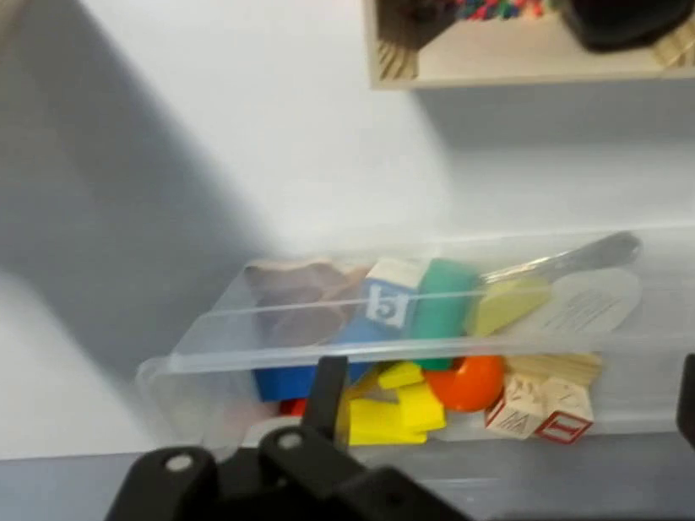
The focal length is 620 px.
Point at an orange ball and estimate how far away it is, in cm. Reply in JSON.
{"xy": [464, 387], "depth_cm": 39.0}
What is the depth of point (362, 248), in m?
0.383
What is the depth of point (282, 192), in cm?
35.8
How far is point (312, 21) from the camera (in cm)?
29.1
